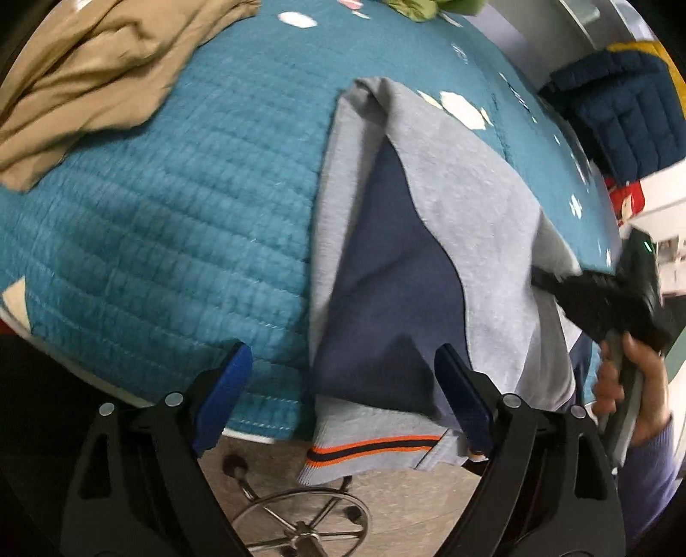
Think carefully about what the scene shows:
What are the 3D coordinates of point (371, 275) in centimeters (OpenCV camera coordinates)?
(1.4, -0.1, 12.8)

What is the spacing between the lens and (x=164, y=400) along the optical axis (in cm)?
6.3

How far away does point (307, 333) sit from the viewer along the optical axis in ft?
0.413

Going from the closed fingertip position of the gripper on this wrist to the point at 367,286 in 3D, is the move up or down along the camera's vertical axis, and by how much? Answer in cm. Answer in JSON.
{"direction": "up", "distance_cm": 3.0}

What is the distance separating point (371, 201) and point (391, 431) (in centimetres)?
12.6

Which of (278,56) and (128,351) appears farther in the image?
(278,56)

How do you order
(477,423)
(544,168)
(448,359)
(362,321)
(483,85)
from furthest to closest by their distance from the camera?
(544,168) → (483,85) → (362,321) → (448,359) → (477,423)

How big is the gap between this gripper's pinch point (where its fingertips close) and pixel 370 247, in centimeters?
5.1

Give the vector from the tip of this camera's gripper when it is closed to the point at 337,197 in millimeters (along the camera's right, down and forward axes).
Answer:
(-3, -77, 7)

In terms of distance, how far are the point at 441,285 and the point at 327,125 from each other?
0.121 meters

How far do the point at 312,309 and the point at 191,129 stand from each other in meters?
0.119

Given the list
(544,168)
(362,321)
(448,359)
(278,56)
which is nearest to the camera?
(448,359)

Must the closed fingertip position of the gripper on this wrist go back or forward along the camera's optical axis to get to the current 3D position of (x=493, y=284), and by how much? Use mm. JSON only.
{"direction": "forward", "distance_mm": 23}

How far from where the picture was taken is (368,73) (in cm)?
18.2

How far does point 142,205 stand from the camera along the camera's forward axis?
9.5 cm

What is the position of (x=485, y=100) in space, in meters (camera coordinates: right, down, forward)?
(0.226, -0.280, 0.302)

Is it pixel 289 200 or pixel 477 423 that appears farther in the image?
pixel 289 200

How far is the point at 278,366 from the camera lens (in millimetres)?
117

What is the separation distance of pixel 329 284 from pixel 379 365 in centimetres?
4.5

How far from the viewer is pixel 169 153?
10.3 centimetres

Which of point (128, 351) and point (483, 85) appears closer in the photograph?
point (128, 351)

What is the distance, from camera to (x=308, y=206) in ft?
0.448

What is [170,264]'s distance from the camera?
100 mm

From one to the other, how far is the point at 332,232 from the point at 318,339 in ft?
0.175

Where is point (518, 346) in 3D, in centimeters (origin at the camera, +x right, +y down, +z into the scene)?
(13.2, 5.2, 16.2)

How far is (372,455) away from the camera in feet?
0.416
